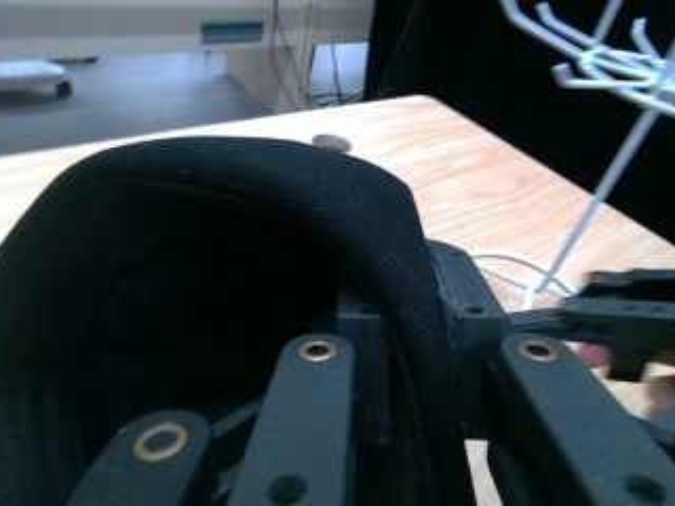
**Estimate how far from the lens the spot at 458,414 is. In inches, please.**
3.1

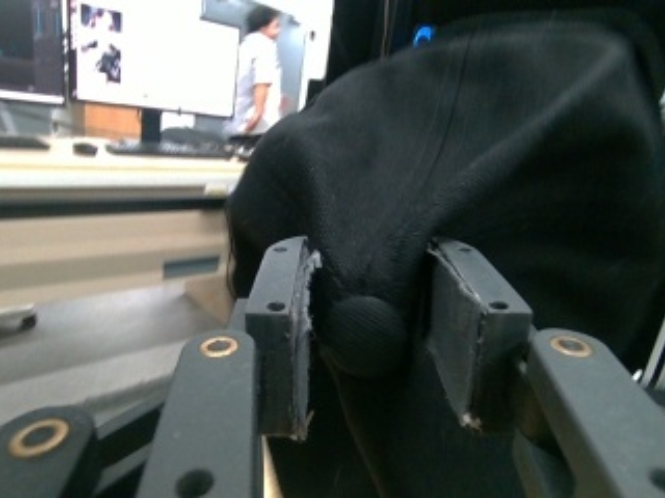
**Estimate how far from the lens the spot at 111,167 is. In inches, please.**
51.3

